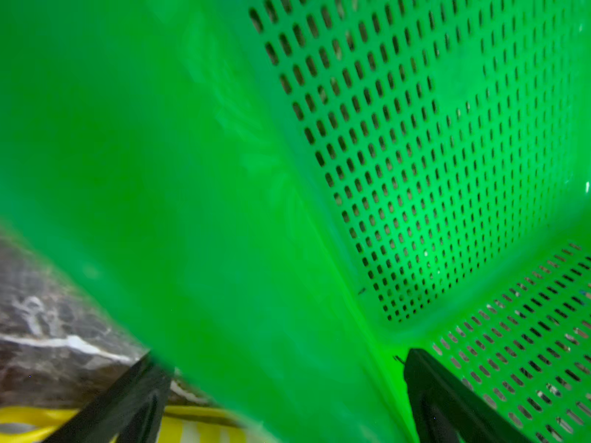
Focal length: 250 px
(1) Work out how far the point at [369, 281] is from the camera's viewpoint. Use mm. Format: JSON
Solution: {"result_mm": 161}
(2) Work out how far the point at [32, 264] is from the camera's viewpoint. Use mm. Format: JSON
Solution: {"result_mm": 103}
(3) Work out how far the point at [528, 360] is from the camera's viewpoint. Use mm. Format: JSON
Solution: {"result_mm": 165}
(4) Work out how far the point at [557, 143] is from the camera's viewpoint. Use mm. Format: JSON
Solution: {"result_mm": 171}
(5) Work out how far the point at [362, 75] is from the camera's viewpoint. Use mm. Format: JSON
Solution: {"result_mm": 118}
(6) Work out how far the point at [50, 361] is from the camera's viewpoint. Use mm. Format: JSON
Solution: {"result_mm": 120}
